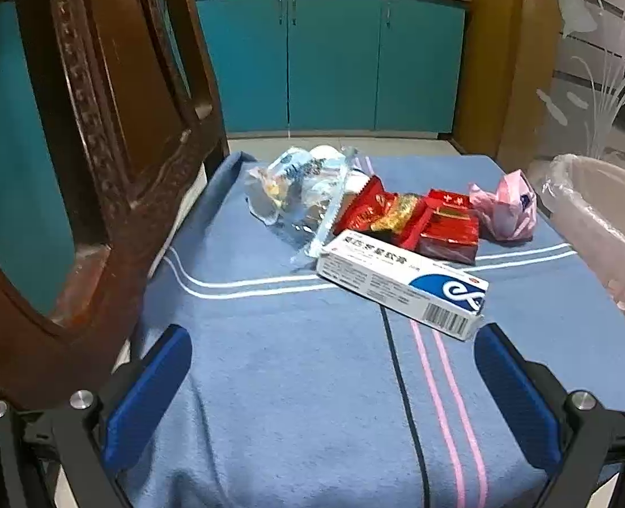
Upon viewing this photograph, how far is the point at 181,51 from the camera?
33.5 centimetres

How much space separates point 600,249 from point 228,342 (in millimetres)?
353

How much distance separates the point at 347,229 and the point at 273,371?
150mm

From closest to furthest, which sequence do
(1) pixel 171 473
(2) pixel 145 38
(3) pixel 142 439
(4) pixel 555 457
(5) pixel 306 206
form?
(4) pixel 555 457
(3) pixel 142 439
(1) pixel 171 473
(2) pixel 145 38
(5) pixel 306 206

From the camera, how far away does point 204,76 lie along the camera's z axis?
36.1 centimetres

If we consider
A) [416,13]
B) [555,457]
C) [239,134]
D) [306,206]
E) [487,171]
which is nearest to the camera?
[555,457]

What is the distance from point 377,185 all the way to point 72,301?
0.890 ft

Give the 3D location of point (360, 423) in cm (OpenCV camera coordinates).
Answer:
(2.7, 10.2, 19.0)

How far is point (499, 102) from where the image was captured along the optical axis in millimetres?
1169

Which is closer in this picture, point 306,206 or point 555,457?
point 555,457

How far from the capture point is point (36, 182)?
15.9 centimetres

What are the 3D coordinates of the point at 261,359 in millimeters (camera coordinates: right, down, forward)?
(-35, 72, 229)

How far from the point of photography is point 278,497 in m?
0.156

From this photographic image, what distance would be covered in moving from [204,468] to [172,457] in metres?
0.019

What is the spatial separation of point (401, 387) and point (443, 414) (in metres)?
0.034

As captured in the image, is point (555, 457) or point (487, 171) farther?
point (487, 171)

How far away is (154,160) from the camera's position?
9.33 inches

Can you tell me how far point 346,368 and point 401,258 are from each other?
0.099 m

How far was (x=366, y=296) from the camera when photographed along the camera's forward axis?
10.70 inches

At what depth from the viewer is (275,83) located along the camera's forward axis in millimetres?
1465

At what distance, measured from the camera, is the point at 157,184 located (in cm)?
23.3

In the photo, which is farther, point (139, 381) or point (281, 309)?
point (281, 309)

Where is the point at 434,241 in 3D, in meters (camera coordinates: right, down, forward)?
(0.107, -0.010, 0.294)
